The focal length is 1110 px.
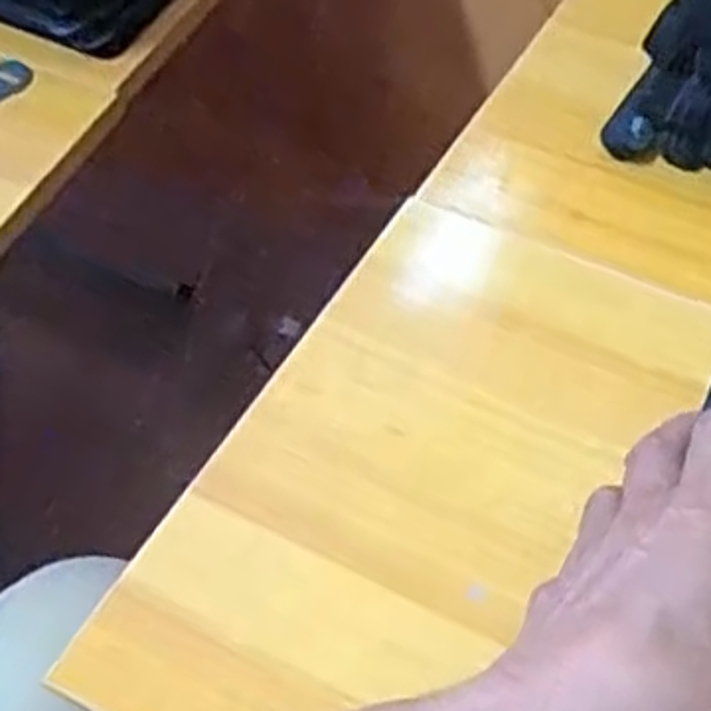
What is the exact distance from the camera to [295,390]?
50.2cm

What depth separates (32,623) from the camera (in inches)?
20.89

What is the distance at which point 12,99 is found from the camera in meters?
0.67

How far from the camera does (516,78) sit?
2.070 ft

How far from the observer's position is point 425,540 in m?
0.49

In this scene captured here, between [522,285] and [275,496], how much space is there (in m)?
0.17

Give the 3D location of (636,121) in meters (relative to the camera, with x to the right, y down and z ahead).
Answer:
(0.147, -0.121, 0.577)

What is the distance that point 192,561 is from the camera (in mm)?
465

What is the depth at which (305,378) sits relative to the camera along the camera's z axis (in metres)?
0.51

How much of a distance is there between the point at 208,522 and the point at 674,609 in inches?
9.05

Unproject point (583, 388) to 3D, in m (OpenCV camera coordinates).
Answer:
(0.110, 0.016, 0.526)

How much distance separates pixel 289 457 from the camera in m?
0.48

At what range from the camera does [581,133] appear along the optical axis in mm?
604

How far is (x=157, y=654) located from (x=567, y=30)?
42.3 centimetres

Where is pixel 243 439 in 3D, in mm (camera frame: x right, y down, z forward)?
(-48, 38, 491)

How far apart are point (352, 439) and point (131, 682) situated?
13.9 centimetres
